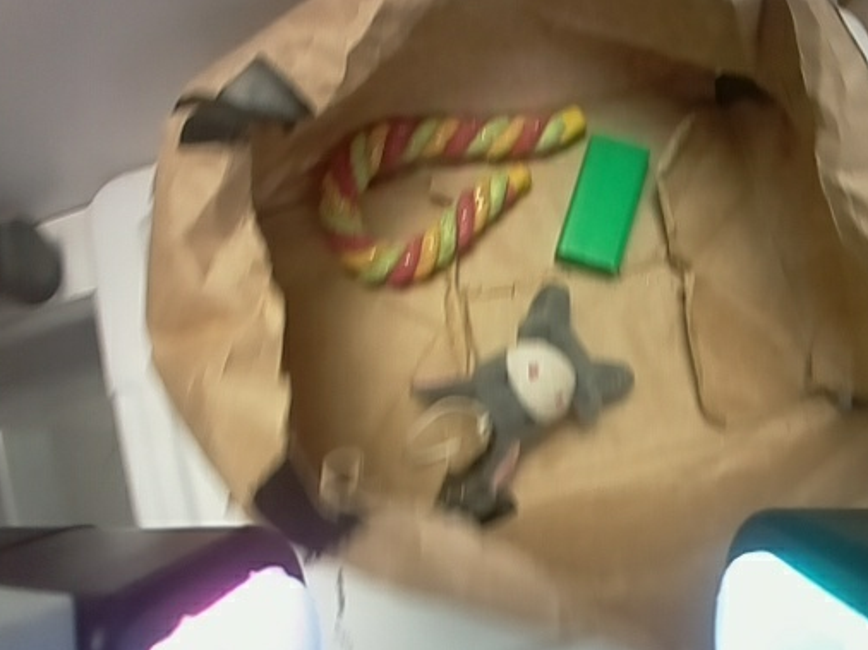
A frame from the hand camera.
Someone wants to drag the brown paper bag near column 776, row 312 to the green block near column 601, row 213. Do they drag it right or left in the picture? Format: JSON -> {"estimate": "left"}
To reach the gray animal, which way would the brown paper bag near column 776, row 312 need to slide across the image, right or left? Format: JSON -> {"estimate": "left"}
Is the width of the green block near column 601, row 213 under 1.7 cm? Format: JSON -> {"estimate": false}
